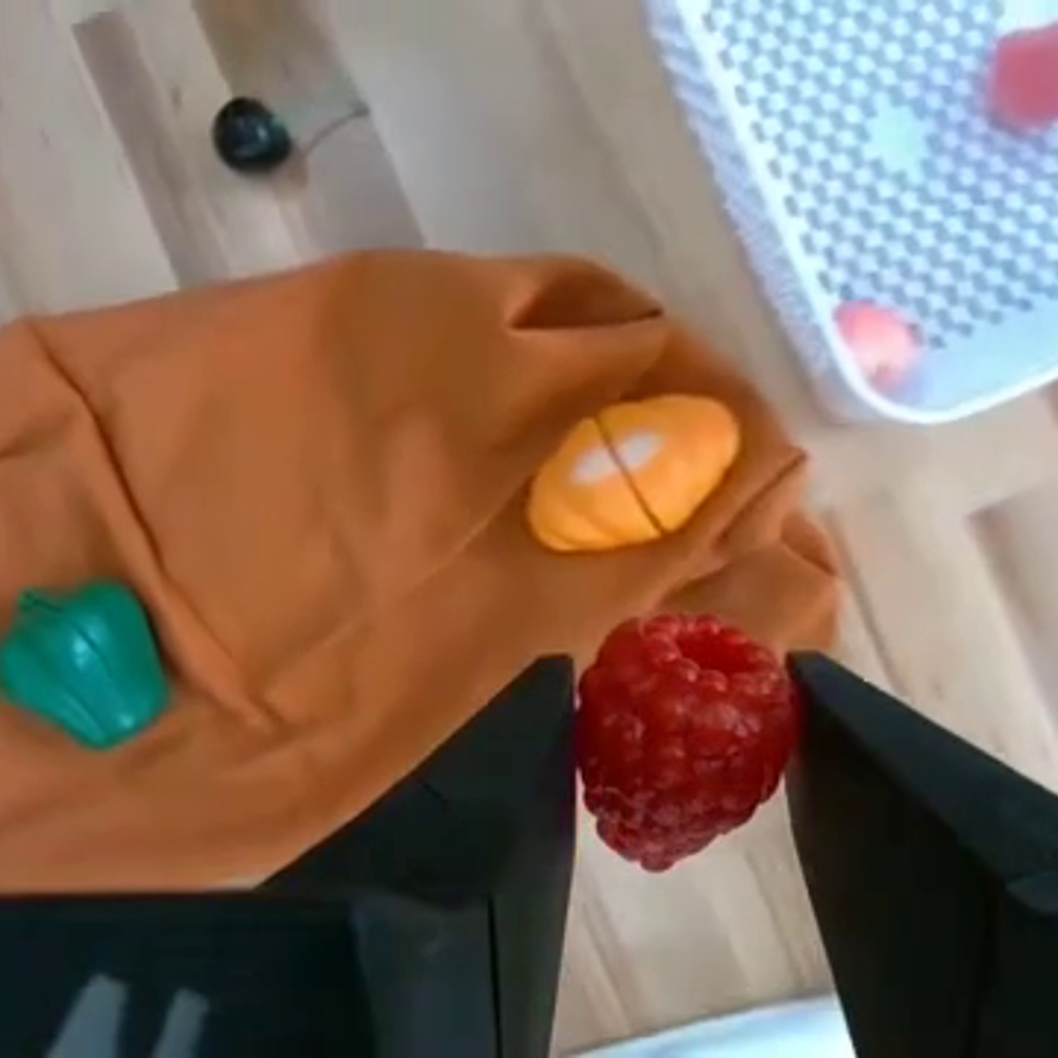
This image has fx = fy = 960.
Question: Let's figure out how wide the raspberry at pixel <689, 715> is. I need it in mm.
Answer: 21

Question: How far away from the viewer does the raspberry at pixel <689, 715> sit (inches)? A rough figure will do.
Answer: 4

